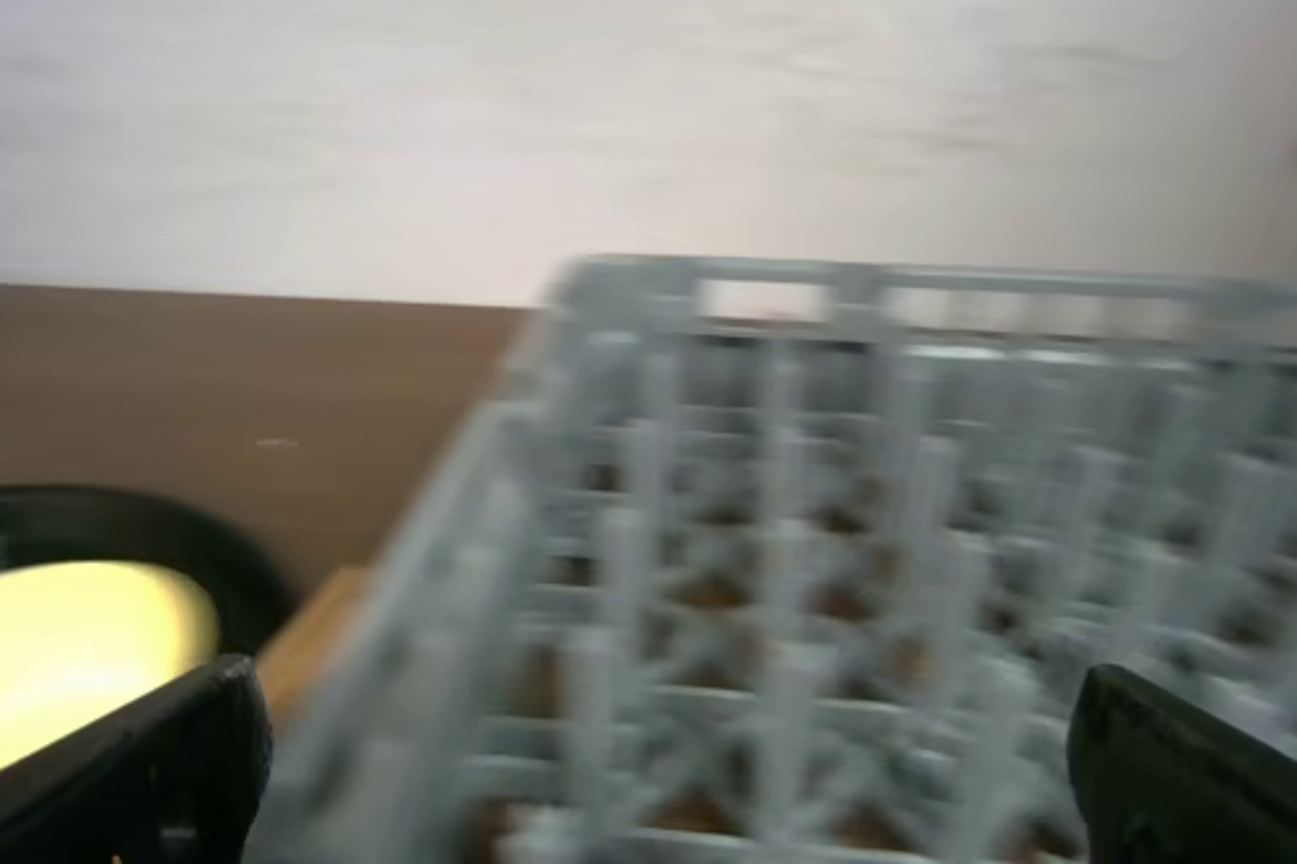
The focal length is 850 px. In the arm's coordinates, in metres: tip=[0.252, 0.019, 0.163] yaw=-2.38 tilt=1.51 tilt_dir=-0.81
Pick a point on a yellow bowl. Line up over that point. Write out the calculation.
Yellow bowl: pixel (16, 655)
Spot straight below the gripper: below the picture
Error right in the picture ≈ -0.231 m
Error up in the picture ≈ 0.149 m
Picture right, in the arm's axes = (cos(yaw), sin(yaw)) = (cos(-2.38), sin(-2.38)) = (-0.724, -0.690)
Picture up, in the arm's axes = (-sin(yaw), cos(yaw)) = (0.690, -0.724)
Move = error right × picture right + error up × picture up = -0.231 × (-0.724, -0.690) + 0.149 × (0.690, -0.724) = (0.270, 0.052) m
New position = tip + move = (0.252, 0.019) + (0.270, 0.052) = (0.522, 0.071) m
Distance to move = √(0.270² + 0.052²) = 0.275 m
Lined up to begin with (within 0.02 m)? 0.275 ≥ 0.02, so no
